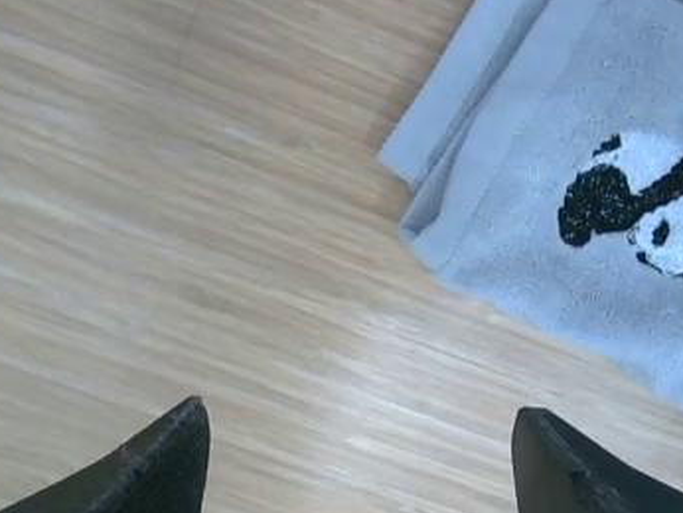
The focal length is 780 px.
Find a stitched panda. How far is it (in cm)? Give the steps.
Location: (644, 190)
Endpoints: (635, 250), (669, 141)
Apparent size = sqrt((669 - 635)^2 + (250 - 141)^2) = 114 px
True size: about 4.0 cm
Distance = focal length * true size / apparent size = 780 * 4.0 / 114 = 27.4 cm
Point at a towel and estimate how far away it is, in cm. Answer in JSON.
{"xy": [577, 204], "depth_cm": 27.6}
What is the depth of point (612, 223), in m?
0.28
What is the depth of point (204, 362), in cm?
30.6
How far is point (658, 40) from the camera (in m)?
0.26
